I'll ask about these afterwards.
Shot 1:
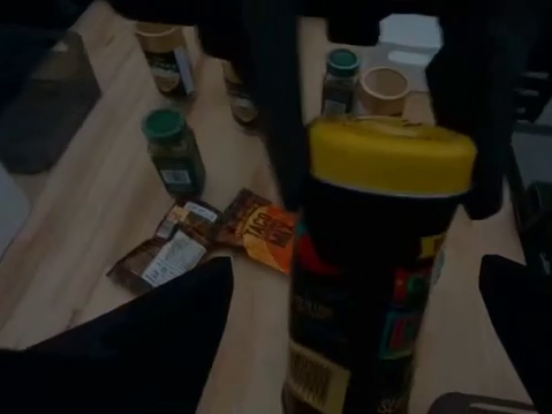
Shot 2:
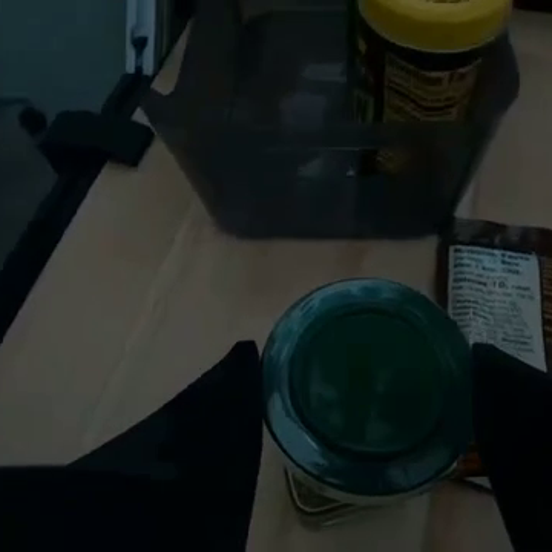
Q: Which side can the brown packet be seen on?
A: right
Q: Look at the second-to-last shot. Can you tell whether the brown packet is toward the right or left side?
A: left
